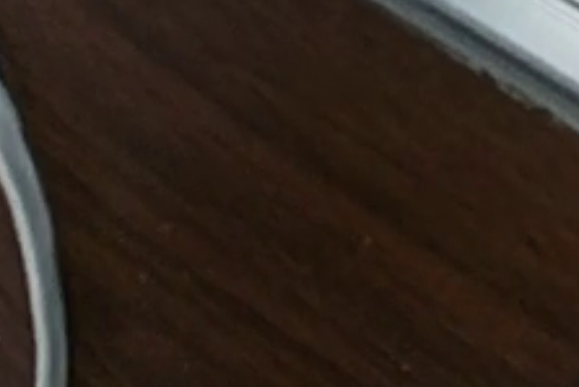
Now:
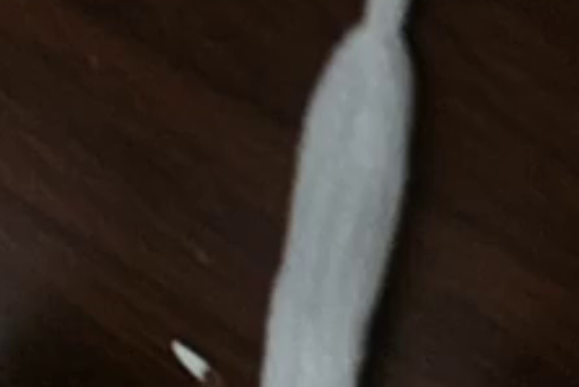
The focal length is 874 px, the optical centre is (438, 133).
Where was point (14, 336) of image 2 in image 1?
out of view
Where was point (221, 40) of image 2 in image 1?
[458, 235]
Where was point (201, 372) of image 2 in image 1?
out of view
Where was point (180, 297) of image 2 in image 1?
out of view
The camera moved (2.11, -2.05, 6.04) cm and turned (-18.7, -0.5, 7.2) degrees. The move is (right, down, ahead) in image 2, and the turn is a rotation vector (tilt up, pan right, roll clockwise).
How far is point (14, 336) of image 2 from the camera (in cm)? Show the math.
In image 1: out of view, so can't triangulate
Estimated depth ≈ 11.1 cm
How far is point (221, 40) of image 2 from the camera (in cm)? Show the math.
In image 1: (458, 235)
Lens distortion: small
Corrected for the turn = (458, 235) rotated by (18.7, 0.5, -7.2) degrees = (461, -57)
Shift in x = 461 - 221 = 240 px
Pixels from centre = 461 - 438 = 23 px
Depth = (focal length × move right - pixels from centre × move ahead) / shift = (874 × 2.11 - 23 × 6.04) / 240 = (1844.14 - 138.92) / 240 = 1705.22 / 240 = 7.1 cm
